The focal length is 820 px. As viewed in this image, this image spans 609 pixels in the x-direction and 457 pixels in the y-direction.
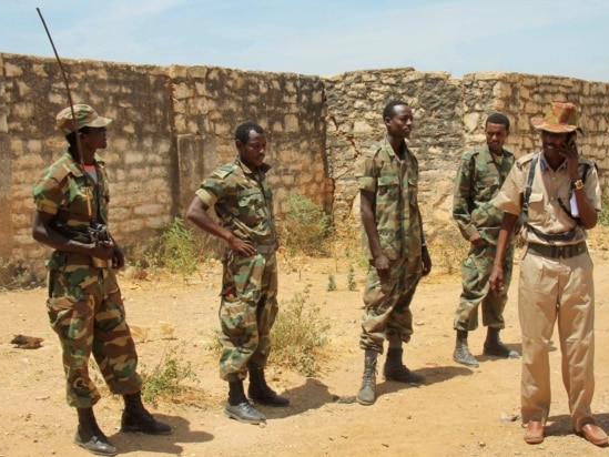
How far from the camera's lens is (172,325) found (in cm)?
713

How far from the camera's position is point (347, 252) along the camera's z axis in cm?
1065

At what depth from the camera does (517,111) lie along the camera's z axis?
10.9 m

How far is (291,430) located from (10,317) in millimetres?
3485

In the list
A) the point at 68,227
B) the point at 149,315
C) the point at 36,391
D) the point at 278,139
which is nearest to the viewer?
the point at 68,227

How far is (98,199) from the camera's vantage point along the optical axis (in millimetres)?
4269

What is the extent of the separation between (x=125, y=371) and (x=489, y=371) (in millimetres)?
2769

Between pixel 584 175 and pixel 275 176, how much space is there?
23.3 ft

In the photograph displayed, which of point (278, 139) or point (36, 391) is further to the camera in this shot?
point (278, 139)

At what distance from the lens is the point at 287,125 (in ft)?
37.1

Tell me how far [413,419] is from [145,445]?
5.24ft

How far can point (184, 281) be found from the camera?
896cm

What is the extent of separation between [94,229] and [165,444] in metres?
1.24

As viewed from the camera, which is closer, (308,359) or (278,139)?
(308,359)

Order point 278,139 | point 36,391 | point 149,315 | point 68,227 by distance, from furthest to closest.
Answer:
point 278,139
point 149,315
point 36,391
point 68,227

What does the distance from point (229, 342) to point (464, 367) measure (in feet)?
6.85

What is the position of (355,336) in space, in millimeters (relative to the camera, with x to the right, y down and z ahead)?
(432, 915, 6909)

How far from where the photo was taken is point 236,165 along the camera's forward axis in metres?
4.85

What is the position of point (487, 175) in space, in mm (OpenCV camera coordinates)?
(1354, -390, 6038)

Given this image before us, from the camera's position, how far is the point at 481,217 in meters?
6.01

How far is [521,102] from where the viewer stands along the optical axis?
36.1ft

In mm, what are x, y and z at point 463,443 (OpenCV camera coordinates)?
(874, 1182, 4497)

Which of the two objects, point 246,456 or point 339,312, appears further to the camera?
point 339,312
